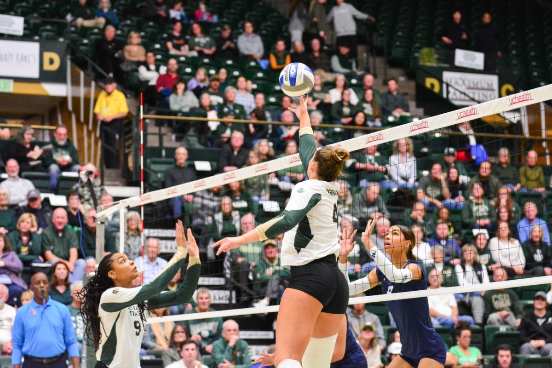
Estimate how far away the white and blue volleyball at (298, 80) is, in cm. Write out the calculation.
Edge pixels: (278, 80), (314, 80)
True size ≈ 30.0 cm
Size in pixels = 314 − 278 = 36 px
Focal length ≈ 790 px
Depth = focal length × true size ÷ size in pixels = 790 × 30.0 ÷ 36 = 658.3 cm
